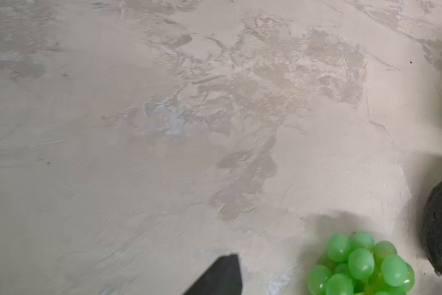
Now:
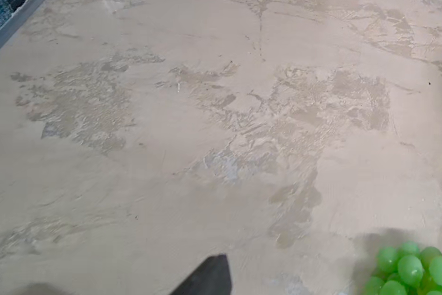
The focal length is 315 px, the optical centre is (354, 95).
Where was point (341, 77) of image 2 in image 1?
[318, 37]
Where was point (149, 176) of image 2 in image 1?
[72, 116]
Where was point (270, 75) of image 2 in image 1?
[236, 19]
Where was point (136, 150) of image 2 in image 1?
[59, 81]
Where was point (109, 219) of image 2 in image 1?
[13, 161]
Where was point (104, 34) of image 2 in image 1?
out of view
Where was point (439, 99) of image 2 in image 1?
[418, 81]
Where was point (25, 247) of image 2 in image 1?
out of view
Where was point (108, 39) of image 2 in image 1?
out of view
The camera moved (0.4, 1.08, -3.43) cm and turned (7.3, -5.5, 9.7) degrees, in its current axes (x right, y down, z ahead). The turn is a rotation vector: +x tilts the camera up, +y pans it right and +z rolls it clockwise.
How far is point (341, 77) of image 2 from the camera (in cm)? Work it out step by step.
Match in image 1: (318, 37)
Lens distortion: small
Corrected for the turn = (318, 37) rotated by (-7.3, 5.5, -9.7) degrees = (343, 82)
Parallax in y = 82 - 77 = 5 px, too small to triangulate
Depth ~ 39.7 cm
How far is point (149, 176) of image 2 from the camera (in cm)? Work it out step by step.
Match in image 1: (72, 116)
Lens distortion: small, but non-square pixels can throw off triangulation
Depth ~ 28.3 cm
